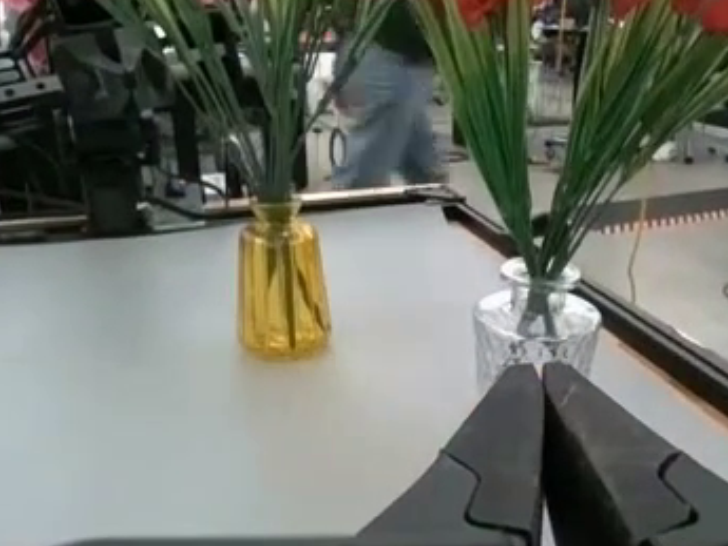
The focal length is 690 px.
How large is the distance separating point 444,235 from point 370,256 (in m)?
0.105

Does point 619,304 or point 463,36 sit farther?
point 619,304

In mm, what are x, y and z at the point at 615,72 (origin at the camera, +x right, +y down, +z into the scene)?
(120, -96, 313)

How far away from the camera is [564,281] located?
37.2 cm

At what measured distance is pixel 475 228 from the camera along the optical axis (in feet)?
2.494

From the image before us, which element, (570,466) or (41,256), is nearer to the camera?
(570,466)

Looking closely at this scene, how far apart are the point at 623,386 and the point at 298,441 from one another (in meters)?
0.211

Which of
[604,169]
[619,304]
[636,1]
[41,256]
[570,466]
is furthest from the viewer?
[41,256]

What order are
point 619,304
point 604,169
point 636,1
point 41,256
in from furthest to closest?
point 41,256 → point 619,304 → point 604,169 → point 636,1

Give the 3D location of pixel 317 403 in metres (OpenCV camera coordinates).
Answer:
(-0.026, 0.080, 0.429)

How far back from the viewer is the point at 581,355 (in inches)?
14.78

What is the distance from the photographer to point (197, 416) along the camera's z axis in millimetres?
423

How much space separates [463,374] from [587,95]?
205mm

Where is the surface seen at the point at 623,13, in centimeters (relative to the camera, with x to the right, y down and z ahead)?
(11.4, -11.5, 28.7)

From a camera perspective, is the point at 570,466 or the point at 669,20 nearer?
the point at 570,466

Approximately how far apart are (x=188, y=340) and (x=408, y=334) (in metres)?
0.159

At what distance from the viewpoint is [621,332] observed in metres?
0.508

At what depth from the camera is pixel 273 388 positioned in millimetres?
448

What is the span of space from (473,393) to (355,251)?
0.295 m

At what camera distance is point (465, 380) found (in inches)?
17.65

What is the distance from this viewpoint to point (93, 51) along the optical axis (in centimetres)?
55.3

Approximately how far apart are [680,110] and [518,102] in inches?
3.24

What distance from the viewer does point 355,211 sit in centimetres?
83.0
